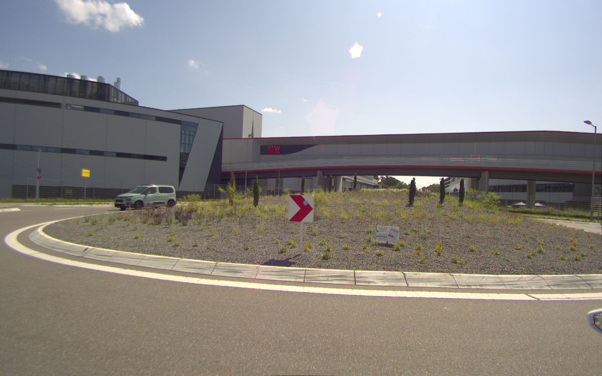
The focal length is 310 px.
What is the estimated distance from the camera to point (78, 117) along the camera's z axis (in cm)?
4455

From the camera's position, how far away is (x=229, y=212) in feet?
37.3

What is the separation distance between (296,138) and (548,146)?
4484 cm

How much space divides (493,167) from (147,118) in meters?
52.9

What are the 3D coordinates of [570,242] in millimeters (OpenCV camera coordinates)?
(7211, 1362, 8345)

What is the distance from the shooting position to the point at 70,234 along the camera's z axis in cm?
795

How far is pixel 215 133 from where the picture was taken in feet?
185

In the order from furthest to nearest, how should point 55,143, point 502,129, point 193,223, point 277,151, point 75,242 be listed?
point 277,151 → point 502,129 → point 55,143 → point 193,223 → point 75,242

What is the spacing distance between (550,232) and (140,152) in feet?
169

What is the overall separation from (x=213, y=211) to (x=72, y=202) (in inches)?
854

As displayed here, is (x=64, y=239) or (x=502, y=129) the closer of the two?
(x=64, y=239)

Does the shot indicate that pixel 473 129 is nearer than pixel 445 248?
No

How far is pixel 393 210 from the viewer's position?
11242 millimetres

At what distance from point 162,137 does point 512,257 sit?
2071 inches

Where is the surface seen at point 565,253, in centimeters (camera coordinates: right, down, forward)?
(595, 137, 700)

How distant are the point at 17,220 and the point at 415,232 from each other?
49.6ft

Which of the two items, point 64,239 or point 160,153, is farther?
point 160,153

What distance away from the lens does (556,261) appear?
19.5 feet

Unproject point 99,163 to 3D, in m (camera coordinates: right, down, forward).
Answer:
(-30.26, -3.78, 45.80)

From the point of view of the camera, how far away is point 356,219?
31.1 ft

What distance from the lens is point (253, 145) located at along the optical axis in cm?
6928

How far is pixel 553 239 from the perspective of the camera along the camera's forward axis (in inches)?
335

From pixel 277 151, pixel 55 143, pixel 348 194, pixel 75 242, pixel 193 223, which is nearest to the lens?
pixel 75 242
